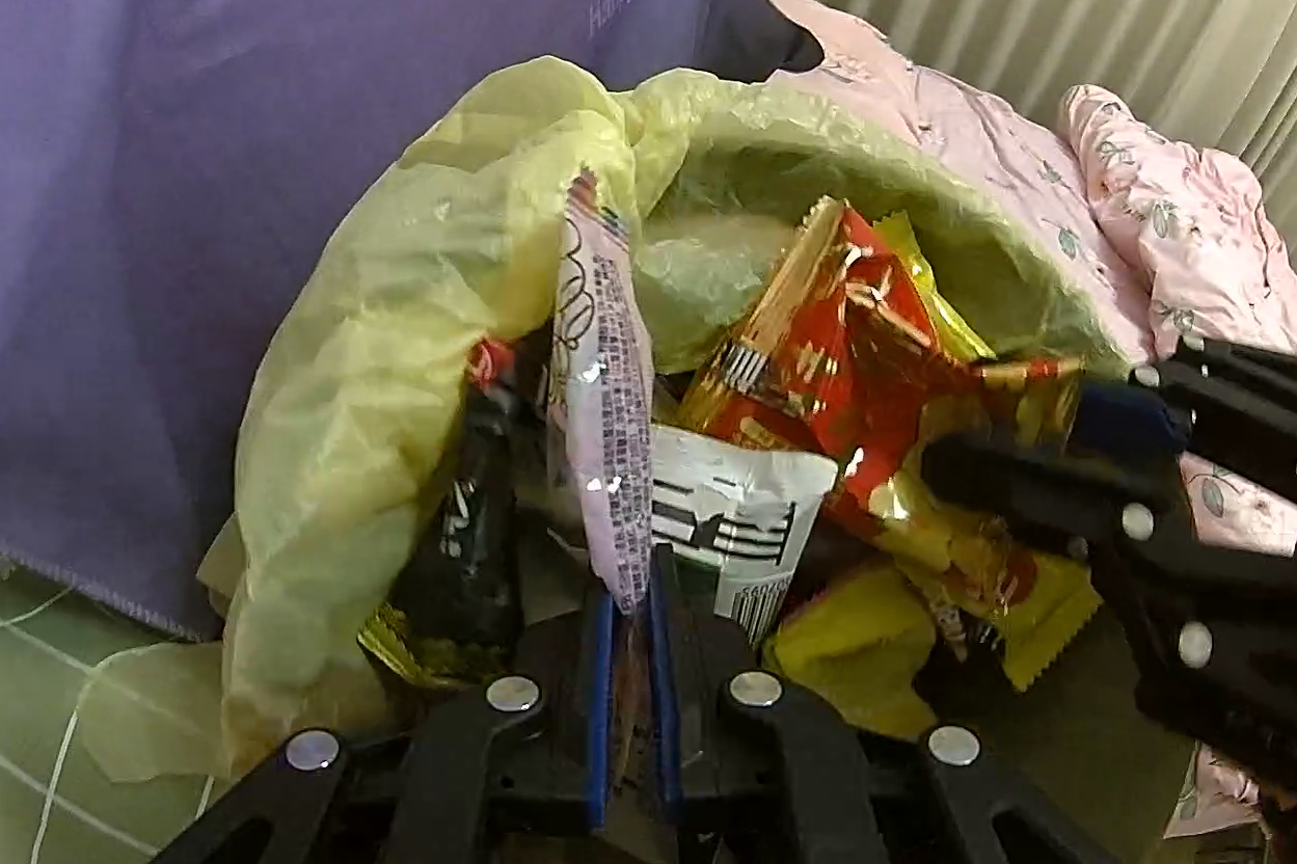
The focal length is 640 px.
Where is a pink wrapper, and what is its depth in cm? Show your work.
Location: (600, 397)
Edges: (597, 576), (601, 206)
Size in pixels = sqrt((601 - 597)^2 + (576 - 206)^2) = 370 px
Physical size: about 6.4 cm
Distance = focal length * physical size / size in pixels = 640 * 6.4 / 370 = 11.1 cm
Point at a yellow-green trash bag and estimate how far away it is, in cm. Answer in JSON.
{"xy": [339, 377], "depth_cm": 9.3}
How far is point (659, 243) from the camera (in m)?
0.140
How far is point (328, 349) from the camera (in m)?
0.096
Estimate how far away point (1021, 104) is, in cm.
140.7
